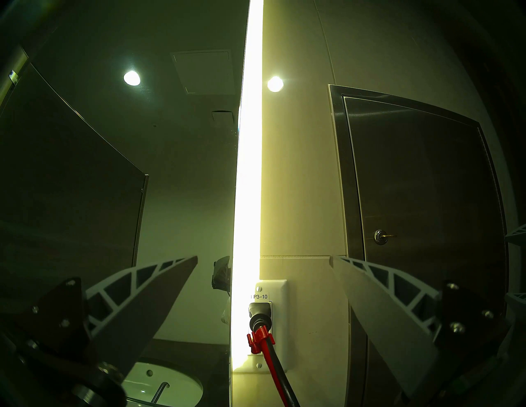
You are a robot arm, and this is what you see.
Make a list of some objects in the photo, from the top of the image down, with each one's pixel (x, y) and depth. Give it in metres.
round ceiling light: [131, 78]; 1.474 m
round ceiling light: [275, 84]; 0.342 m
dark metal door: [430, 210]; 0.295 m
vertical light fixture: [246, 255]; 0.266 m
white wall outlet: [275, 292]; 0.251 m
black power plug: [260, 314]; 0.205 m
red cable clip: [254, 341]; 0.175 m

